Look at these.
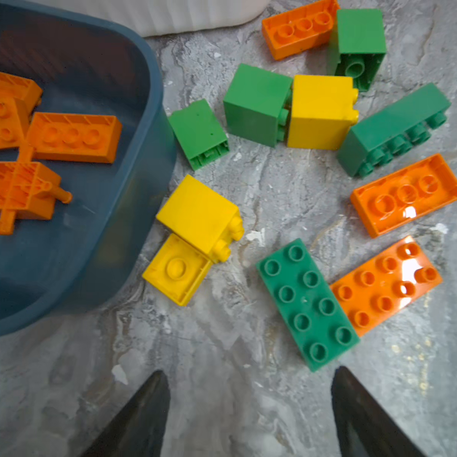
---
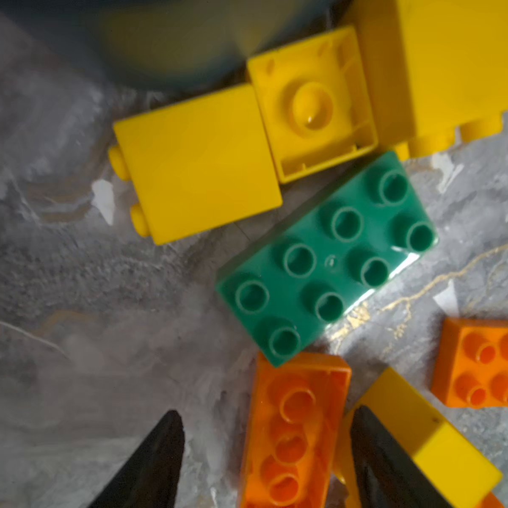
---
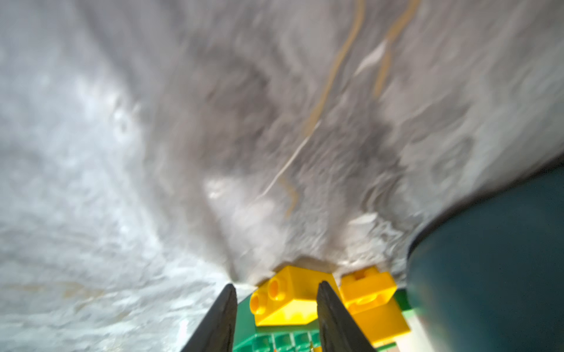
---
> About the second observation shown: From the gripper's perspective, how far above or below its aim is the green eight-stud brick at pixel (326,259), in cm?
5.0 centimeters up
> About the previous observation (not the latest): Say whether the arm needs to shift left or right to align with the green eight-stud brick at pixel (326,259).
Right
